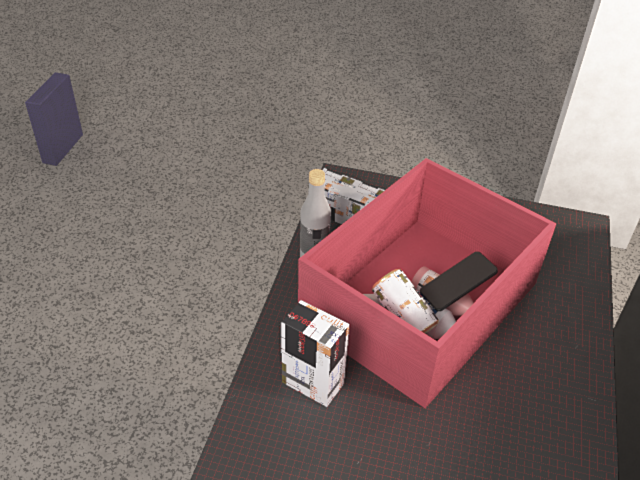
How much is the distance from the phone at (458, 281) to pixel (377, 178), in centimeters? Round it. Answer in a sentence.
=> It comes to 44 centimeters.
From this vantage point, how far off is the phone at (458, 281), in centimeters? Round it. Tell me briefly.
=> Looks like 140 centimeters.
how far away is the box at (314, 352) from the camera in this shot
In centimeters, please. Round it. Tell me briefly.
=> Estimated at 122 centimeters.
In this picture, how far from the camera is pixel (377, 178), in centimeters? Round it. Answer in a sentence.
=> I'd estimate 176 centimeters.
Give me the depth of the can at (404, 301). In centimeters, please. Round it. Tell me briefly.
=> Close to 131 centimeters.
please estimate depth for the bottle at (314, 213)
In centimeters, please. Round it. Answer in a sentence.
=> The depth is 143 centimeters.
